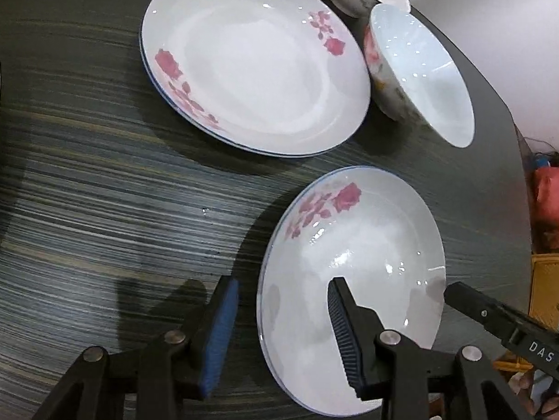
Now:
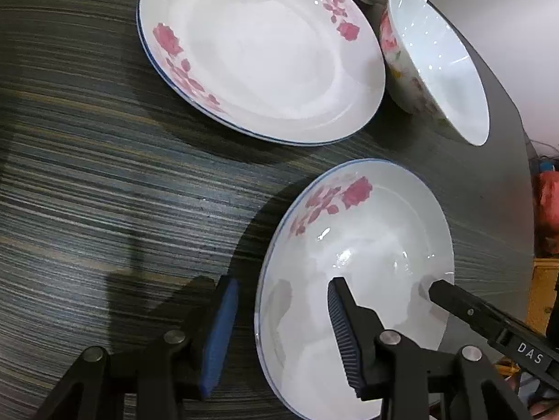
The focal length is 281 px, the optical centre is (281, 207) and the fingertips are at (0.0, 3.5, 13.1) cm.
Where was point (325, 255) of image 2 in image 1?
[321, 257]
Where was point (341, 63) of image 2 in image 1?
[329, 77]
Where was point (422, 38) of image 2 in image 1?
[405, 49]
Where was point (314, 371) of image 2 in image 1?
[318, 367]
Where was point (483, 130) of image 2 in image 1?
[468, 132]
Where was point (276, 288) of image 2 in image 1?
[276, 287]
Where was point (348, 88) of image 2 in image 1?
[336, 101]
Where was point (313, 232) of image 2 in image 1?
[308, 235]
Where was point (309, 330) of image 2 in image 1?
[310, 329]
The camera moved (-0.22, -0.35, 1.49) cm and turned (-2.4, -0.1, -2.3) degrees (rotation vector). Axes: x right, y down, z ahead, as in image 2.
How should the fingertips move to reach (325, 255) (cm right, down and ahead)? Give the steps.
In image 1: (321, 257)
Lens distortion: small
Without the rotation = (321, 257) rotated by (2.4, 0.1, 2.3) degrees = (319, 247)
Disparity in y = 247 − 255 = -8 px, too small to triangulate
Estimated depth ≈ 16.7 cm
Right of the camera = (x − centre x) × depth / focal length = (325 − 281) × 16.7 / 281 = 2.6 cm
Down from the camera = (y − centre y) × depth / focal length = (255 − 207) × 16.7 / 281 = 2.9 cm
Offset = (right, down, depth) − fingertips = (2.6, 2.9, 16.7) − (0.0, 3.5, 13.1) = (2.6, -0.6, 3.6) cm
Between the fingers? no
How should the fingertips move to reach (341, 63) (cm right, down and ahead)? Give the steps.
In image 1: (329, 77)
Lens distortion: too large to triangulate
Estimated depth ≈ 18.8 cm
Right of the camera ≈ 4.5 cm
Down from the camera ≈ -10.8 cm
Offset = (right, down, depth) − fingertips = (4.5, -10.8, 18.8) − (0.0, 3.5, 13.1) = (4.5, -14.3, 5.7) cm
Between the fingers? no
